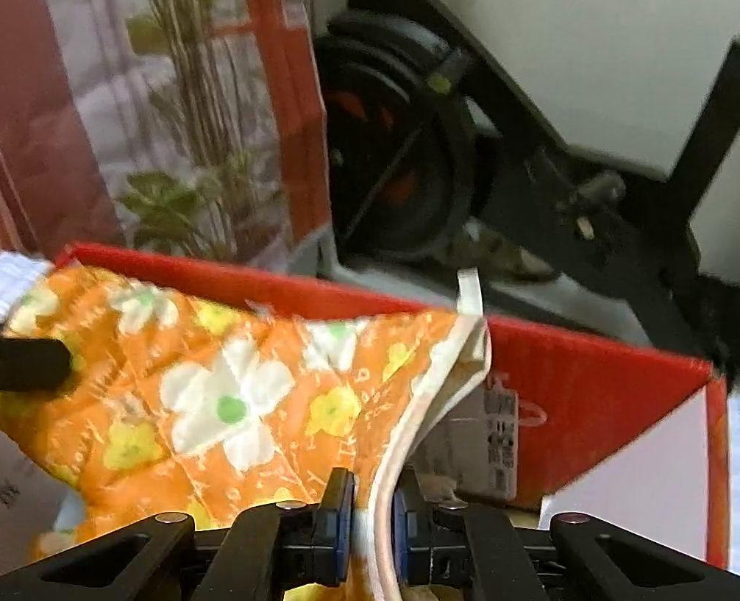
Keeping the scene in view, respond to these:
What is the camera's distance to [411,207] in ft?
3.356

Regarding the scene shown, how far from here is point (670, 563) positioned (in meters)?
0.066

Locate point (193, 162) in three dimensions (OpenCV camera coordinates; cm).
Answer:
(-24.4, -19.5, 72.4)

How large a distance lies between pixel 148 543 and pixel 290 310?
0.485ft

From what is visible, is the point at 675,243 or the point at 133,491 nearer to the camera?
the point at 133,491

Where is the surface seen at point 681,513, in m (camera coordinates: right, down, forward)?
(0.100, 0.065, 0.145)

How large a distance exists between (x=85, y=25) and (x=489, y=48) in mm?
771

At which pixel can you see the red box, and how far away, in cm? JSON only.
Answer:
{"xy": [589, 396], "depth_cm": 19.2}

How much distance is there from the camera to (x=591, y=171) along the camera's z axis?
2.168 ft

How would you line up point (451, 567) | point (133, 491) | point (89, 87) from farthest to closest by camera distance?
point (89, 87), point (133, 491), point (451, 567)

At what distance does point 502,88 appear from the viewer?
0.778 m

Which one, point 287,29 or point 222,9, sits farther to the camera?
point 287,29

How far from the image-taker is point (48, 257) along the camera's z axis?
59.4cm

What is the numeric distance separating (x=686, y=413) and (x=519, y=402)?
2.59 inches

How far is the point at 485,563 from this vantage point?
7.1 cm

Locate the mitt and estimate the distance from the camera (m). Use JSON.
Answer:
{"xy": [221, 396], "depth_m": 0.182}

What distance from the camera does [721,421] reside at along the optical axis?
0.152 m

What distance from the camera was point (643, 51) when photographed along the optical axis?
0.828m

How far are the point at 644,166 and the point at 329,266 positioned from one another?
0.618 metres
